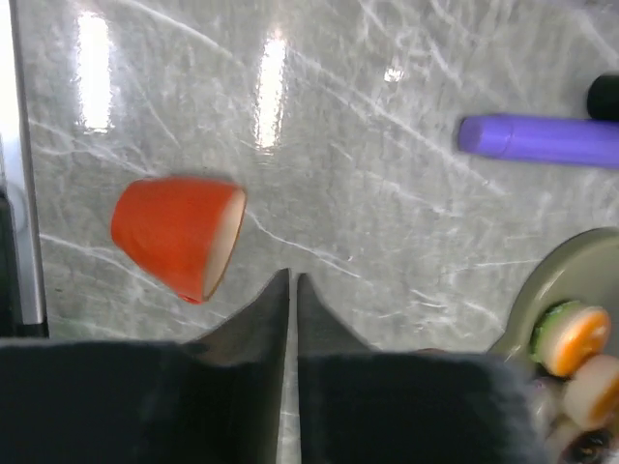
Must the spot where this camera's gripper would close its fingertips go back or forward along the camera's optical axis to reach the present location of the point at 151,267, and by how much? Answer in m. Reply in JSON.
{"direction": "forward", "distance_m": 0.042}

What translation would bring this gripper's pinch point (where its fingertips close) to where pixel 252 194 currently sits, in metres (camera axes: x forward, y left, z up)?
(0.088, 0.029, 0.043)

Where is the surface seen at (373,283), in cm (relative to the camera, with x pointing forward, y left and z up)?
(28.6, -4.9, -3.7)

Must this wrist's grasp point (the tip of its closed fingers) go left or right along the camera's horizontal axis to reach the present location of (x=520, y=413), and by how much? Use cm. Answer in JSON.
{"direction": "right", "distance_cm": 2.3}

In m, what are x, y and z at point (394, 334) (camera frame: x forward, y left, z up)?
(0.308, -0.070, -0.082)

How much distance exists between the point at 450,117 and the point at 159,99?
0.612ft

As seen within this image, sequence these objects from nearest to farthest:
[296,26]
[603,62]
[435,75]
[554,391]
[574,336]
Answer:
[296,26], [435,75], [603,62], [574,336], [554,391]

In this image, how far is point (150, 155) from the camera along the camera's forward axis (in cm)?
21.4

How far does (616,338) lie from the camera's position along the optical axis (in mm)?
370

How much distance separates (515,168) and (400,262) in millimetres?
114

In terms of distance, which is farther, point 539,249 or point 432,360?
point 539,249

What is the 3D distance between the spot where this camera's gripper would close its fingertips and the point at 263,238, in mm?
104

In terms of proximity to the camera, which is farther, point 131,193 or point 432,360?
point 131,193

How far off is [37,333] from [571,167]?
1.317 ft

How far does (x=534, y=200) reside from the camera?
0.995ft

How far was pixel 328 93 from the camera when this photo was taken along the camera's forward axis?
0.230 meters

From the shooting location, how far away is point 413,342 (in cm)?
31.7

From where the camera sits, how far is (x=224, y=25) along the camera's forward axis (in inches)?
8.01

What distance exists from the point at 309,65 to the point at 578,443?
15.11 inches

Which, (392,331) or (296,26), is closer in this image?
(296,26)

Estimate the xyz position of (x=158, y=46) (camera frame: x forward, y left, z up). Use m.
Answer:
(0.198, 0.079, 0.099)

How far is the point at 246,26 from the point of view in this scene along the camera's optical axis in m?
0.206

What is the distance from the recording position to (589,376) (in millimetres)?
312

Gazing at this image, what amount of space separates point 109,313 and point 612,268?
1.371 ft

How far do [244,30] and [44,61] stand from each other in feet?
0.333

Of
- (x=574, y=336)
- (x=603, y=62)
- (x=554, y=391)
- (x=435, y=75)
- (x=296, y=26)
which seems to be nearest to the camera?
(x=296, y=26)

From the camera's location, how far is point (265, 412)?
0.064m
